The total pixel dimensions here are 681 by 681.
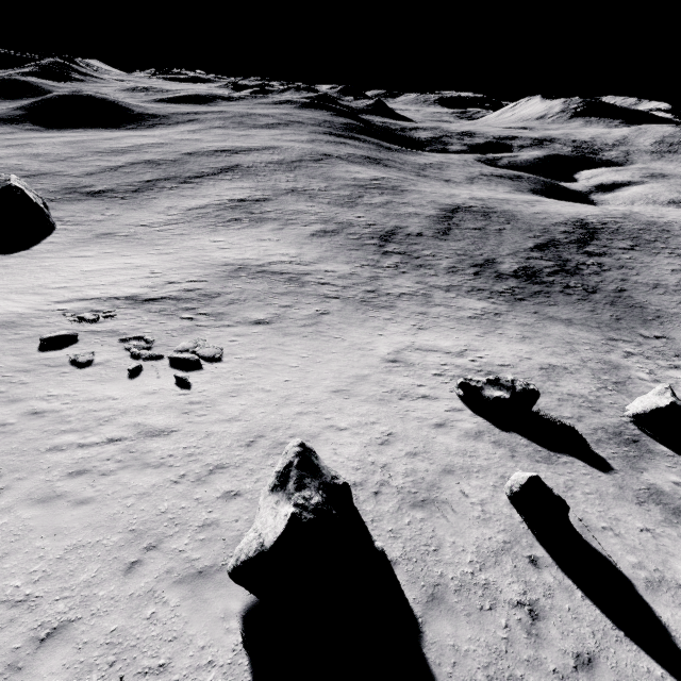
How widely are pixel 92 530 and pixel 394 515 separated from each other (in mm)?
7070

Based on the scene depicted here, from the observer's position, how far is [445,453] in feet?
38.9

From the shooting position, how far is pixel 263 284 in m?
25.0

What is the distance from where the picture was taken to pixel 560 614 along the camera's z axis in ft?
24.3

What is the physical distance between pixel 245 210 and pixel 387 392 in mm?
40378

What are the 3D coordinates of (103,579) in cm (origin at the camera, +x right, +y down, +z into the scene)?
(-463, 468, 666)

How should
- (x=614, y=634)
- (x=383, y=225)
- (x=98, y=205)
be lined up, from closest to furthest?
(x=614, y=634) → (x=383, y=225) → (x=98, y=205)

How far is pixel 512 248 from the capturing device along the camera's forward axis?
136 feet

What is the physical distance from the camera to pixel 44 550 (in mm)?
6977

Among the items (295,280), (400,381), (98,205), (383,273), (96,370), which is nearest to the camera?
(96,370)

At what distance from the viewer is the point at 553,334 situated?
2677 centimetres

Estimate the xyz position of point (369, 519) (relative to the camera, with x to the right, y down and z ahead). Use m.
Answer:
(0.75, 4.62, 8.77)

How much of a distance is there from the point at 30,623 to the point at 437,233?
4516 centimetres

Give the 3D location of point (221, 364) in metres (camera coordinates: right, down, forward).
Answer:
(-5.30, 1.07, 15.22)

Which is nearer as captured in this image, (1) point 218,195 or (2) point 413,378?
(2) point 413,378

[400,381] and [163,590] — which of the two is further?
[400,381]

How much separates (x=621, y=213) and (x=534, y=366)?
186 feet

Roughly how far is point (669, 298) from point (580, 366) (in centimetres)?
2210

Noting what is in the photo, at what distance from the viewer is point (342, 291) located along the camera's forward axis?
2628 centimetres

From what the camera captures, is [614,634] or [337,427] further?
[337,427]

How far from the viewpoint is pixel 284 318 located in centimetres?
2092

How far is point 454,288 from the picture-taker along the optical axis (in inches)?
1243

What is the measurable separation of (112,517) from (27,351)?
10481mm
